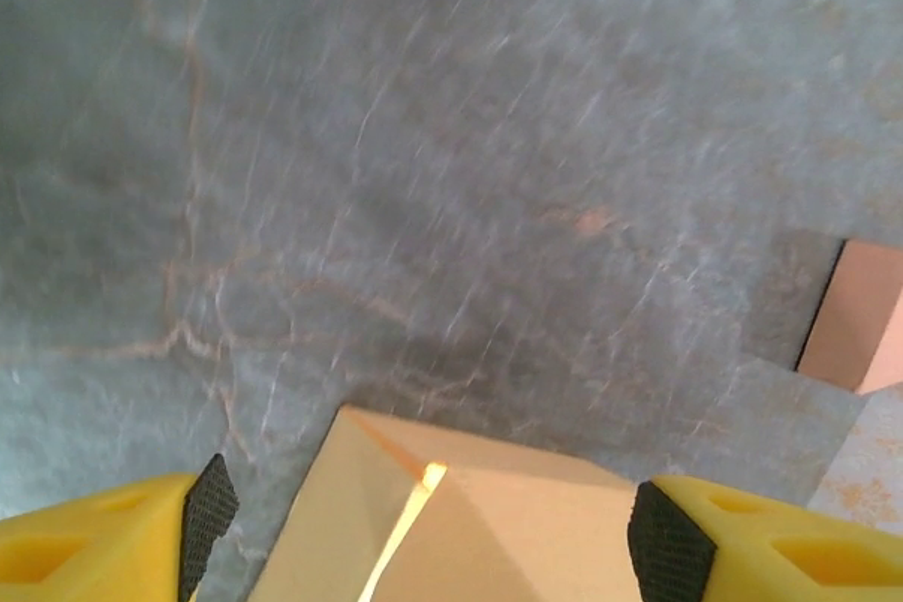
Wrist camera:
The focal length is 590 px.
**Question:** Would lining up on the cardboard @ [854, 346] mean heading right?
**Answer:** Yes.

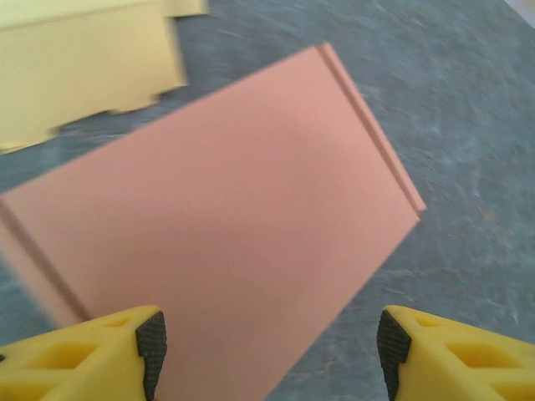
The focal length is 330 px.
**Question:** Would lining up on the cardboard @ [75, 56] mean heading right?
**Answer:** No.

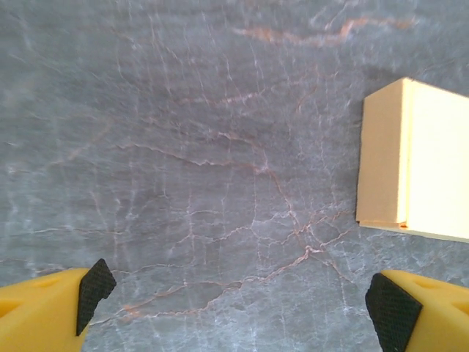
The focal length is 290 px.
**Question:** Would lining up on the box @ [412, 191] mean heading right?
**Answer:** Yes.

